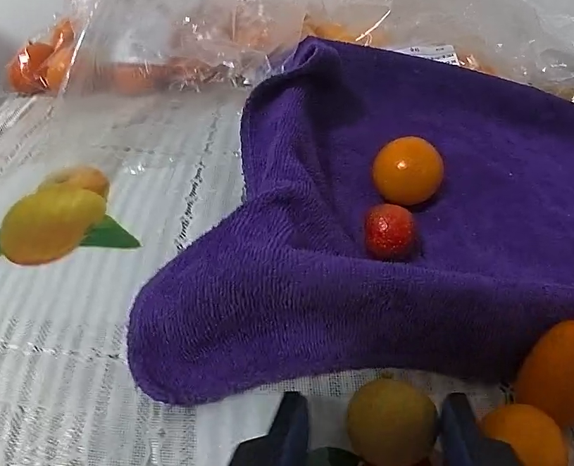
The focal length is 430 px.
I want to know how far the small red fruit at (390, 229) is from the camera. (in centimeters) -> 16 centimeters.
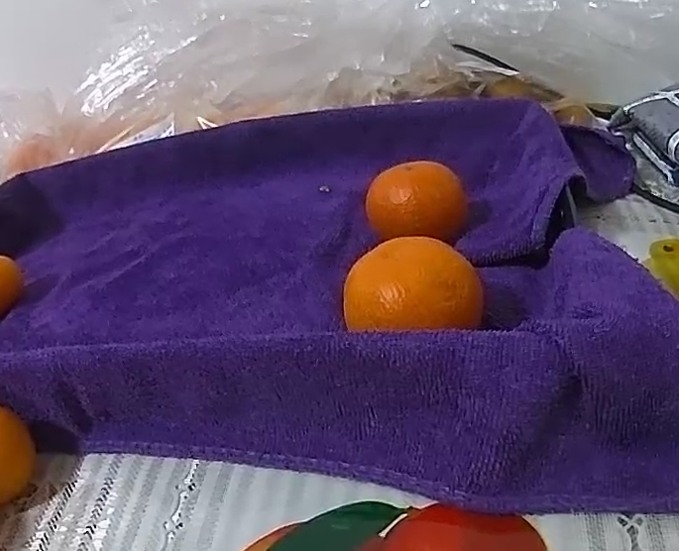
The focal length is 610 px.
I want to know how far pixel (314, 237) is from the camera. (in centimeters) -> 27 centimeters.
